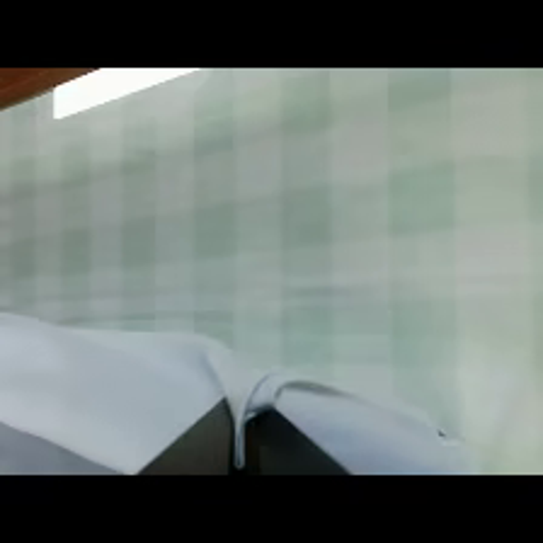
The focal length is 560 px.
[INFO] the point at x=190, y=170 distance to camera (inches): 17.6
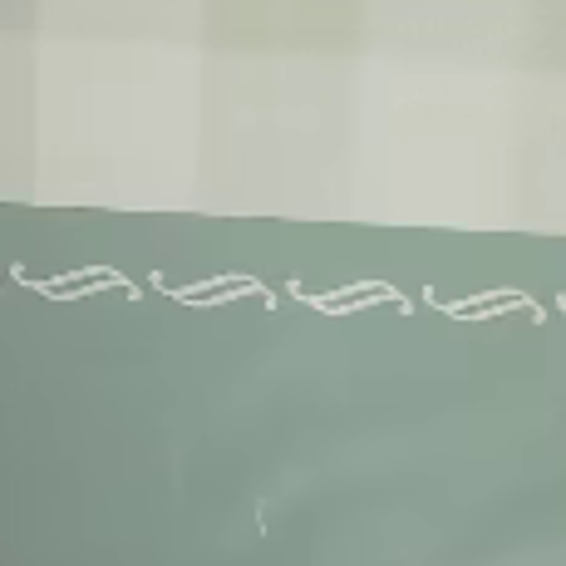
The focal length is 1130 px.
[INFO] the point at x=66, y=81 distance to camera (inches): 11.6
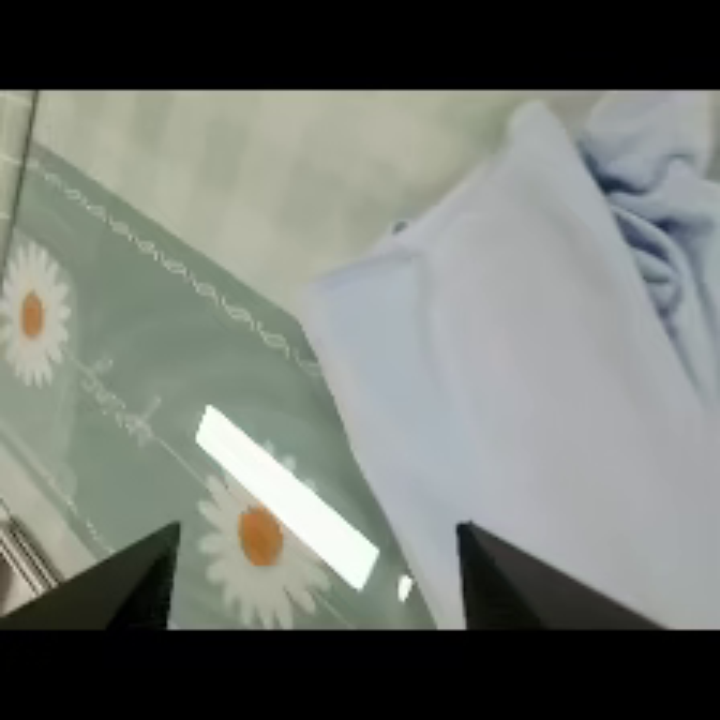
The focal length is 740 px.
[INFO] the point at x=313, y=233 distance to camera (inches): 15.0
